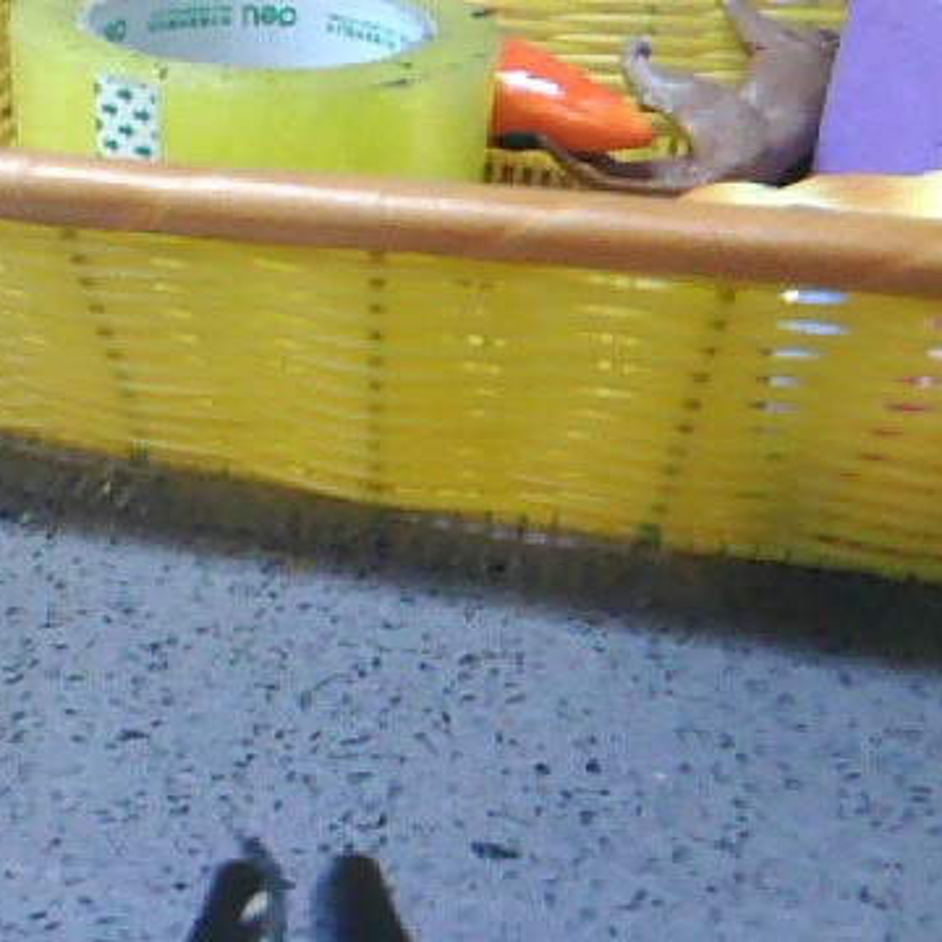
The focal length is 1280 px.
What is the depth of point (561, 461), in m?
0.204
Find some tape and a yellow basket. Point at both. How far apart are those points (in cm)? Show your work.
Tape: at (255, 85), depth: about 25.1 cm
Yellow basket: at (830, 391), depth: about 17.5 cm
Gap across the image: about 10.8 cm
Depth gap = 25.1 - 17.5 = 7.6 cm
Total distance = sqrt(gap across the image^2 + depth gap^2) = sqrt(10.8^2 + 7.6^2) = 13.2 cm
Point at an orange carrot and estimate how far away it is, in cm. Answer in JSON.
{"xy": [545, 98], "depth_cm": 33.9}
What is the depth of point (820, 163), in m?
0.338
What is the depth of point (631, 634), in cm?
21.2
